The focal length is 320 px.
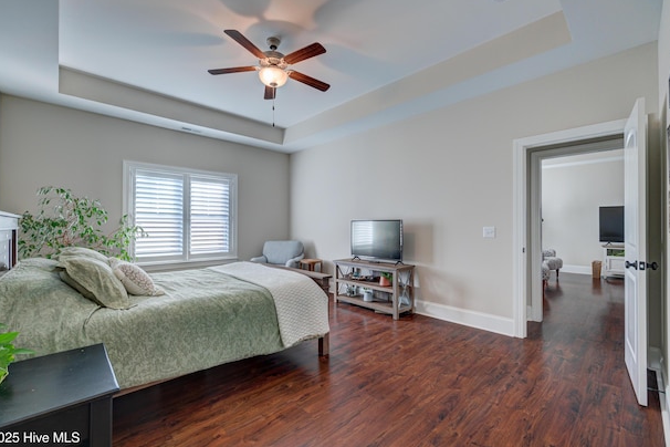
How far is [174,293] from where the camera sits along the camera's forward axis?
2.35 meters

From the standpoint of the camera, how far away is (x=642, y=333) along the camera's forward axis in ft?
6.92

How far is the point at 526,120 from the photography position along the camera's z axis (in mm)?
3336

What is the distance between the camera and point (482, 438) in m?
1.81

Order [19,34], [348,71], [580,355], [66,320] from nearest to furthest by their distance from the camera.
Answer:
[66,320] → [19,34] → [580,355] → [348,71]

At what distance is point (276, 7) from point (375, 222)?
9.24ft

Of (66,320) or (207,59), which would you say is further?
(207,59)

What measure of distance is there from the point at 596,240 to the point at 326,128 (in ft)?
22.7

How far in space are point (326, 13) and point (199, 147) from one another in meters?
3.29

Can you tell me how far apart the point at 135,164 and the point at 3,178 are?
133 cm

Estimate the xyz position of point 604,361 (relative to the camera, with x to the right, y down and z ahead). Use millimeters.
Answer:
(2324, 1188, 2783)

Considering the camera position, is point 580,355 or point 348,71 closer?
point 580,355

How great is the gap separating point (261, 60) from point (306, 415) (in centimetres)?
276

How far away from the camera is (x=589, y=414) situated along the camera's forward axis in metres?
2.04

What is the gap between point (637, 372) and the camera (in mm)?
2168

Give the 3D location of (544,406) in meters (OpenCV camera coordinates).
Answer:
(1.38, 1.20, 2.12)

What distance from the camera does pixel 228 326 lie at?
2.22 metres

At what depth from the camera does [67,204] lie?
3826mm

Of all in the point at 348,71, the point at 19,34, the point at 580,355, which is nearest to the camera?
the point at 19,34

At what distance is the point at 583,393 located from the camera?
89.7 inches

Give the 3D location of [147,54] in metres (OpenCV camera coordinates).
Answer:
(-1.86, -1.67, 3.17)

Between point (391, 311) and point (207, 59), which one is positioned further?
point (391, 311)

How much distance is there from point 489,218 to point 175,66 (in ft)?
12.5
